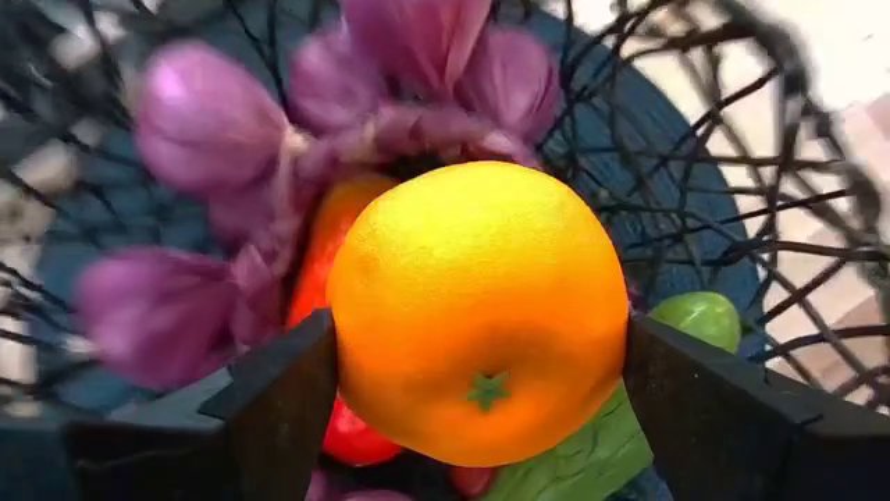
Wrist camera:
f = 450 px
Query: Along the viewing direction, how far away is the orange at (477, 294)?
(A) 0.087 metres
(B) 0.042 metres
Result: A
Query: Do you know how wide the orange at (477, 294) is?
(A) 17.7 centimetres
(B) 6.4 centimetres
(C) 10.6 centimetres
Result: B
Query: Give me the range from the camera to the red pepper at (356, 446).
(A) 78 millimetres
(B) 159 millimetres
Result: B
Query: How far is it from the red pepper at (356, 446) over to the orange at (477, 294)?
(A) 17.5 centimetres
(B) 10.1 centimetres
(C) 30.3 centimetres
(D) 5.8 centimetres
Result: B
